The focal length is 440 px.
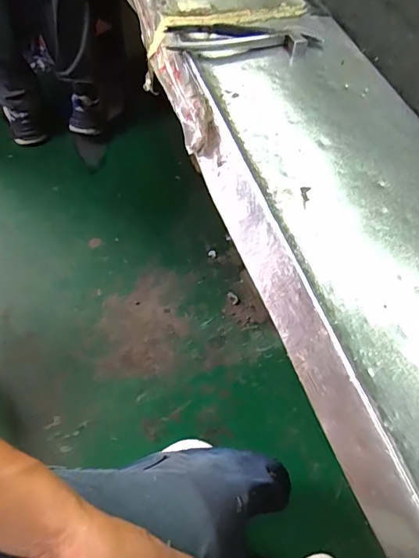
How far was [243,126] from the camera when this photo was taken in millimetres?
471

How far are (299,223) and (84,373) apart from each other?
76.7cm

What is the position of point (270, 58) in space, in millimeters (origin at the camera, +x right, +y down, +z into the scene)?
(77, -277, 556)

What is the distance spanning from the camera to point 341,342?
33.6 cm

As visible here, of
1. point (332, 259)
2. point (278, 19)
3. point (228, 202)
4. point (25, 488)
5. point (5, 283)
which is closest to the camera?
point (25, 488)

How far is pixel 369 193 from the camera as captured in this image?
42.9 cm

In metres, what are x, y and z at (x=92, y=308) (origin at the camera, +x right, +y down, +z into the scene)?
(-0.292, 0.073, 1.107)

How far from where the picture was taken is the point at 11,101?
4.342ft

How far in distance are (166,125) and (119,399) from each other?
2.871 ft

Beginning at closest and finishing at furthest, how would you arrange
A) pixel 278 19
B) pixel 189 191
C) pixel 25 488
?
pixel 25 488 → pixel 278 19 → pixel 189 191

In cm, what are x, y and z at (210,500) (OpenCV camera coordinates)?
(0.1, 22.3, 44.7)

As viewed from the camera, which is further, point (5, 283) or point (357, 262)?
point (5, 283)

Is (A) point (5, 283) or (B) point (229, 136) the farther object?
(A) point (5, 283)

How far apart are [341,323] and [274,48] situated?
39.3 centimetres

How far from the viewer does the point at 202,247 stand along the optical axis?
4.075ft

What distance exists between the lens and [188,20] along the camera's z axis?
0.571m

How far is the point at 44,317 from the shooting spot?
3.536 feet

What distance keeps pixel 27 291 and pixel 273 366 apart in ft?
2.082

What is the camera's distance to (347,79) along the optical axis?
535 millimetres

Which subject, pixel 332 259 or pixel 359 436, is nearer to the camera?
pixel 359 436

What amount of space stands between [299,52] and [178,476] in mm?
521

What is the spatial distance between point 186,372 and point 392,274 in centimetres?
73.4

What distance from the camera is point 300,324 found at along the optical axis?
363 mm
